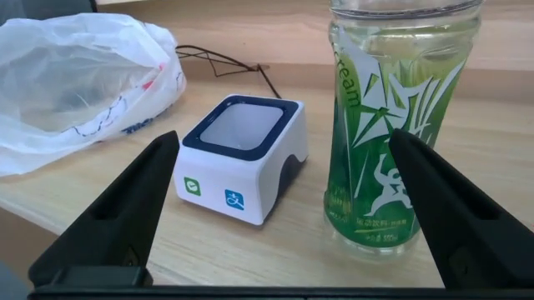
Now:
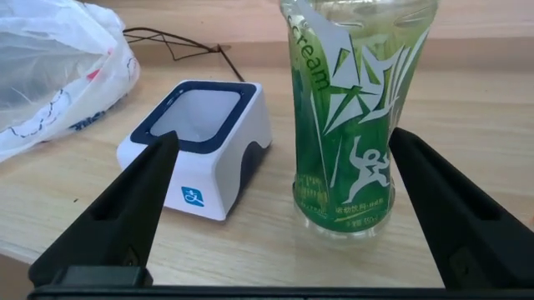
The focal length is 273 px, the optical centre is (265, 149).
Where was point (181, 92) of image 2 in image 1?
[228, 104]
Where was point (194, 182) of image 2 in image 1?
[238, 186]
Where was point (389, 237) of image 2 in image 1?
[420, 256]
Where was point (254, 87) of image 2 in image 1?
[296, 104]
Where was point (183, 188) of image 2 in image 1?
[226, 191]
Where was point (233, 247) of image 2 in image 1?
[267, 251]
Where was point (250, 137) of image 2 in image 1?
[290, 150]
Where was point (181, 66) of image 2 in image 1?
[222, 82]
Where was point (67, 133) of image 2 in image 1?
[119, 135]
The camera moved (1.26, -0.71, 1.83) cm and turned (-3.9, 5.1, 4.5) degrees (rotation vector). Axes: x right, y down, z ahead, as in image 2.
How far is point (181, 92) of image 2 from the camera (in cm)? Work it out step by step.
In image 1: (228, 104)
Lens distortion: small
With the camera's turn undone = (228, 104) rotated by (3.9, -5.1, -4.5) degrees = (198, 88)
Disparity in x = 198 - 181 = 17 px
Pixels from centre = 198 - 265 = -67 px
Depth = (focal length * move right - pixels from centre * move ahead) / disparity = (273 * 1.26 - (-67) * 1.83) / 17 = (343.98 - (-122.61)) / 17 = 466.59 / 17 = 27.4 cm
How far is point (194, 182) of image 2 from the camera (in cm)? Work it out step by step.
In image 1: (238, 186)
Lens distortion: small
With the camera's turn undone = (238, 186) rotated by (3.9, -5.1, -4.5) degrees = (216, 171)
Disparity in x = 216 - 194 = 22 px
Pixels from centre = 216 - 265 = -49 px
Depth = (focal length * move right - pixels from centre * move ahead) / disparity = (273 * 1.26 - (-49) * 1.83) / 22 = (343.98 - (-89.67)) / 22 = 433.65 / 22 = 19.7 cm
